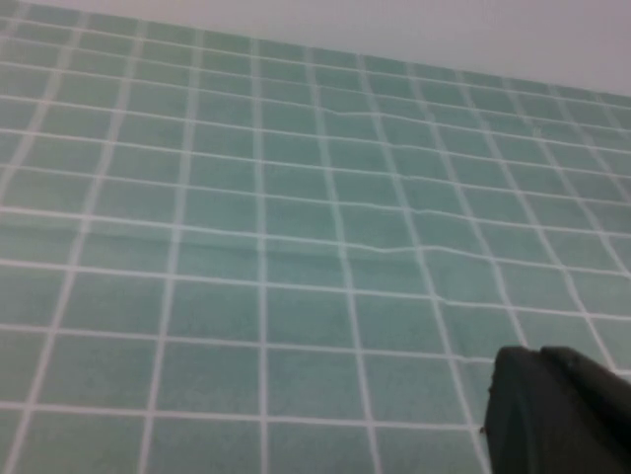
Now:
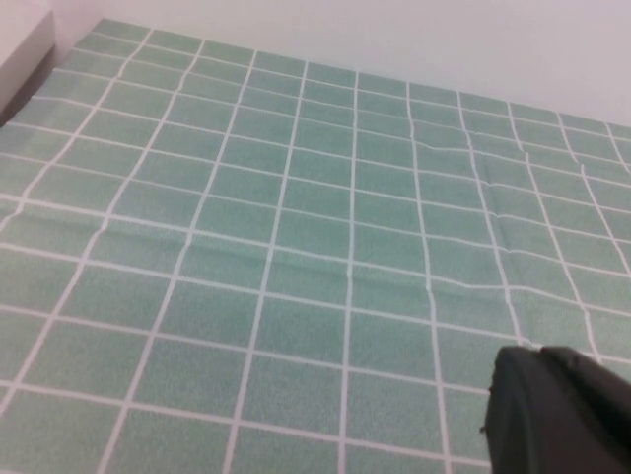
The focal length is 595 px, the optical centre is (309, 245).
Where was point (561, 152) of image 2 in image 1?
[465, 110]
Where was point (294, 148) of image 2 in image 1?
[193, 122]
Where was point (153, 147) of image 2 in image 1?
[37, 130]
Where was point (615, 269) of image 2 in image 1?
[521, 221]
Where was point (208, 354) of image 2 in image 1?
[113, 347]
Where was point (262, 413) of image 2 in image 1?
[177, 403]
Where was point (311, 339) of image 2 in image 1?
[225, 320]
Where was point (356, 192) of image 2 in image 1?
[263, 163]
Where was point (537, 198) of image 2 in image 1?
[444, 158]
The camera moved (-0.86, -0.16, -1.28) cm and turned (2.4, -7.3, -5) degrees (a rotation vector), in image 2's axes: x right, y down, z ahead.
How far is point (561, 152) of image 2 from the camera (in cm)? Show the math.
Match in image 1: (465, 110)
Lens distortion: small
Corrected for the turn = (465, 110) rotated by (-2.4, 7.3, 5) degrees = (558, 149)
Shift in x = 558 - 561 = -3 px, too small to triangulate
Depth by eye: about 53.5 cm
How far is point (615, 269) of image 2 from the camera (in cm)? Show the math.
Match in image 1: (521, 221)
Lens distortion: small
Corrected for the turn = (521, 221) rotated by (-2.4, 7.3, 5) degrees = (611, 268)
Shift in x = 611 - 615 = -4 px, too small to triangulate
Depth by eye: about 40.7 cm
